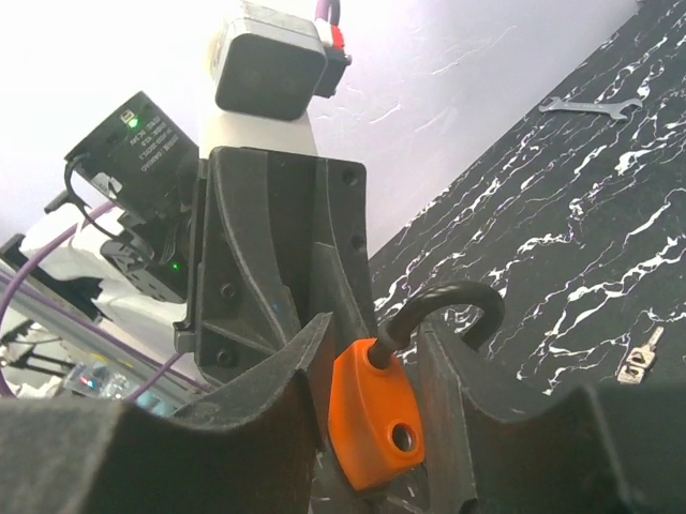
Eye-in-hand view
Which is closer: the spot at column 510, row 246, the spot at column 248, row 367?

Weighing the spot at column 510, row 246 against the spot at column 248, row 367 for camera distance, the nearer is the spot at column 248, row 367.

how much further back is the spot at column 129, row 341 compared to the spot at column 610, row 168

In this image, the spot at column 129, row 341 is behind the spot at column 610, row 168 by roughly 18.3 centimeters.

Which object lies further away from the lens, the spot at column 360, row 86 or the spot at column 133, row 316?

When the spot at column 360, row 86 and the spot at column 133, row 316 are compared by camera distance, the farther is the spot at column 360, row 86.

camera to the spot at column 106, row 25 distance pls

Seen from the camera, the spot at column 106, row 25 lies at a depth of 61.7 centimeters.

